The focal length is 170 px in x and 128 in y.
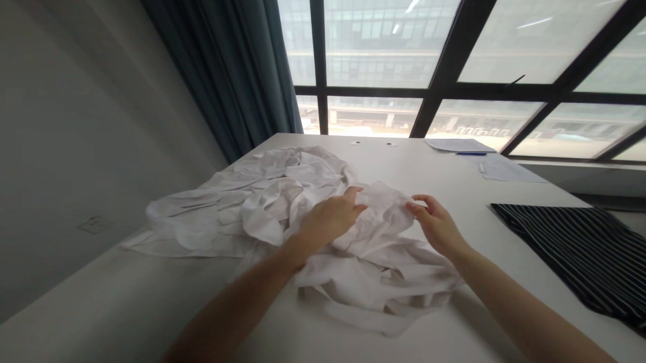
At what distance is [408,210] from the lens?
0.855 feet

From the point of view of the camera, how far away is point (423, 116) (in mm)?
1192

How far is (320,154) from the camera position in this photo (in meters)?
0.67

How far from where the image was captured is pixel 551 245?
0.973ft

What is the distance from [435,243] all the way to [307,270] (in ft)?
0.64

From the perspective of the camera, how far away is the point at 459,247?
0.21 m

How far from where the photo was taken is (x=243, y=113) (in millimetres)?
1225

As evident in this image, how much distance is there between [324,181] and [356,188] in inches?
9.81

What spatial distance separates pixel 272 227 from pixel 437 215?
0.965ft

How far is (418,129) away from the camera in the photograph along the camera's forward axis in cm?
124.7

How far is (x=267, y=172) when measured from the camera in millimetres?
607

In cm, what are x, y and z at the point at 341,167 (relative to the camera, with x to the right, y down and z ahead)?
(7.6, -7.4, 63.4)

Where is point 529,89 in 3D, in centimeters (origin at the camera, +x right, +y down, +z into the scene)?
(138.6, -82.1, 97.4)

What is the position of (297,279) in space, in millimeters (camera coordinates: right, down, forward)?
(-29, 154, 196)

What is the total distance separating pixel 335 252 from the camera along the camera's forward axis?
279mm
